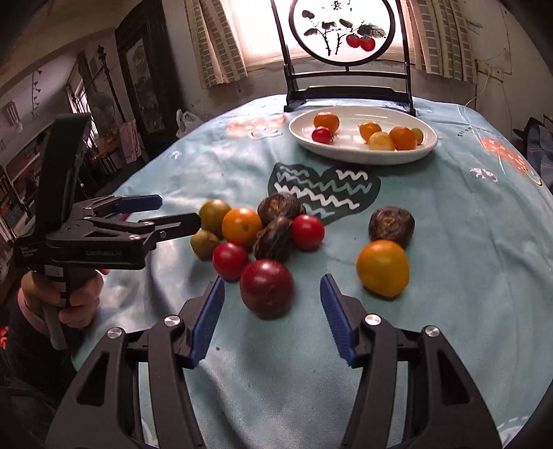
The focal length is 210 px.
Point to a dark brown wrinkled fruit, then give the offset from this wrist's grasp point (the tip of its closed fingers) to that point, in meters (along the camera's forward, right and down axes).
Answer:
[391, 225], offset (0.030, 0.097, -0.037)

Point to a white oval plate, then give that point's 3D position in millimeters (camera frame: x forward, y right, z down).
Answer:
(363, 152), at (224, 105, -86)

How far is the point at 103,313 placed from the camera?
157 mm

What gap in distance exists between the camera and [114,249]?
9.9 cm

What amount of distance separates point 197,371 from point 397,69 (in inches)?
52.04

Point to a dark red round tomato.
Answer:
(266,287)

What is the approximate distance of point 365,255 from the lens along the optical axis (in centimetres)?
13.7

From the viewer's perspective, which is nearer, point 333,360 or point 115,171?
point 333,360

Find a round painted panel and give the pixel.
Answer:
[345, 31]

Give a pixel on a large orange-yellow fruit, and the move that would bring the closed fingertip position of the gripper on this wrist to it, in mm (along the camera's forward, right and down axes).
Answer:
[383, 268], offset (-4, 71, -8)

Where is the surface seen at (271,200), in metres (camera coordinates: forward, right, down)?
(0.210, -0.002, -0.024)

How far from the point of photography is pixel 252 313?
151 mm

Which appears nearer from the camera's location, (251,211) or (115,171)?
(251,211)

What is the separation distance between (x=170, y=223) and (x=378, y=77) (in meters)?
1.224

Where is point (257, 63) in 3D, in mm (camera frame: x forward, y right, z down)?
(1054, -103, -1026)

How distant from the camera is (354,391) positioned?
91 millimetres

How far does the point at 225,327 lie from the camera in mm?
145

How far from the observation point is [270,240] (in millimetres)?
156

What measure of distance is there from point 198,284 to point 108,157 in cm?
321.7

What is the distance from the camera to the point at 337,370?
0.105m

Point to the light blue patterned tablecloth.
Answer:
(466, 241)

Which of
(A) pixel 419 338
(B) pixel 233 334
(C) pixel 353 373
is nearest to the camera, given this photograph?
(A) pixel 419 338

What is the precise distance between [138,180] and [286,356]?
46.6 centimetres
